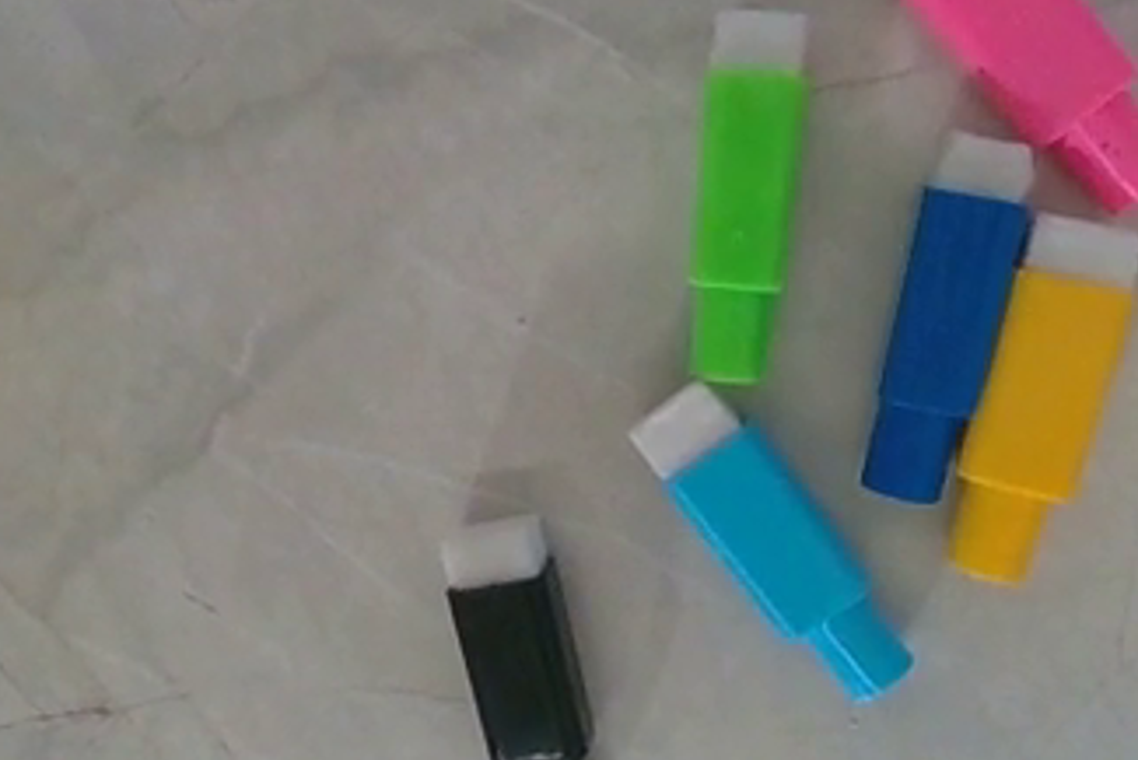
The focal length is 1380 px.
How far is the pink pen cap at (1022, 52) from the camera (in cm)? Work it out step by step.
True size ≈ 1.3 cm
Edge pixels: (984, 84), (1084, 2)
Size in pixels = sqrt((1084 - 984)^2 + (84 - 2)^2) = 129 px
Depth = focal length * true size / size in pixels = 1380 * 1.3 / 129 = 13.9 cm
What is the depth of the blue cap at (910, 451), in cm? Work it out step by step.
True size ≈ 1.1 cm
Edge pixels: (899, 500), (921, 411)
Size in pixels = sqrt((921 - 899)^2 + (500 - 411)^2) = 92 px
Depth = focal length * true size / size in pixels = 1380 * 1.1 / 92 = 16.5 cm
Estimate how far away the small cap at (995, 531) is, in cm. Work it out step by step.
True size ≈ 1.1 cm
Edge pixels: (984, 580), (1006, 491)
Size in pixels = sqrt((1006 - 984)^2 + (580 - 491)^2) = 92 px
Depth = focal length * true size / size in pixels = 1380 * 1.1 / 92 = 16.5 cm
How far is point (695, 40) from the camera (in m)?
0.16
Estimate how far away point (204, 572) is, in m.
0.19
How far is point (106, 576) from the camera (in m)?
0.19
